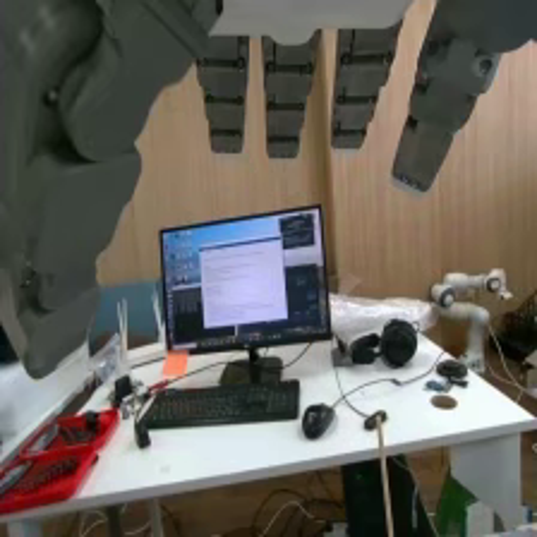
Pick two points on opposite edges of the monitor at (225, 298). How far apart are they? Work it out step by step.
Actual size ~ 53.6 cm
Opposite edges: (164, 304), (326, 289)
Size in the image = sqrt((326 - 164)**2 + (304 - 289)**2) = 163 px
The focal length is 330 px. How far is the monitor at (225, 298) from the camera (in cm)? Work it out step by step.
Depth = focal length * actual size / size in the image = 330 * 53.6 / 163 = 108.5 cm
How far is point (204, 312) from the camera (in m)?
1.08
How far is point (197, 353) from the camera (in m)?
1.08
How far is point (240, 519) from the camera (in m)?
1.64
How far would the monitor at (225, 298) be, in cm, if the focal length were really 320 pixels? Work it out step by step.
Depth = focal length * actual size / size in the image = 320 * 53.6 / 163 = 105.2 cm
